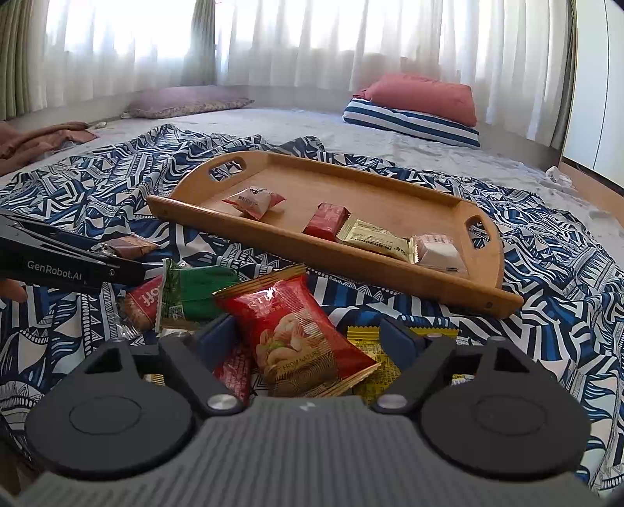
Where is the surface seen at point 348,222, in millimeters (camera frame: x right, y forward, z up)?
(38, 283, 26)

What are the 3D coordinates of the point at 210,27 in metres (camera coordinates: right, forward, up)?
(-0.622, 1.355, 1.392)

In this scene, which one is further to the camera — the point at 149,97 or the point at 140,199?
the point at 149,97

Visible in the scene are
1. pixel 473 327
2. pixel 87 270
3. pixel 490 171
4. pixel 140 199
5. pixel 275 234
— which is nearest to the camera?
pixel 87 270

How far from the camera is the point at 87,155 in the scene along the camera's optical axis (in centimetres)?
50.3

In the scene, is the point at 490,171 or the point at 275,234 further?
the point at 490,171

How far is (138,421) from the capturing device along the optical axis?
44 mm

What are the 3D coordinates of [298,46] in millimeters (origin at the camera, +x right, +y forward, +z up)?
(-65, 1418, 1199)

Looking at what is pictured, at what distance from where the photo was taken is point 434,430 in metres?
0.045

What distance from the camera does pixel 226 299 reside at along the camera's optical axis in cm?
16.2

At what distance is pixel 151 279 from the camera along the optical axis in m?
0.197

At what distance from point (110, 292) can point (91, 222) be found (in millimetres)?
123

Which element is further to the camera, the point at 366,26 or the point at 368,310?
the point at 366,26

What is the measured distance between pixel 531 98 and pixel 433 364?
185.9 centimetres

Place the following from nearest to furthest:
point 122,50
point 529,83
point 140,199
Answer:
point 140,199
point 122,50
point 529,83

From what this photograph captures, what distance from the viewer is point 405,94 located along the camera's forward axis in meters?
1.149

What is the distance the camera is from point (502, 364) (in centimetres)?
7.0

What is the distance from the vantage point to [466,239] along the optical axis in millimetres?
304

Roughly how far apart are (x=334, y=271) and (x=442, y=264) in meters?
0.098

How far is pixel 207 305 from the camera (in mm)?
168

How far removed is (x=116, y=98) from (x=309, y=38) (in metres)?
1.137

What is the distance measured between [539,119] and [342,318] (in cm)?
181.5

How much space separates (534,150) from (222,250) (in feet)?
5.991
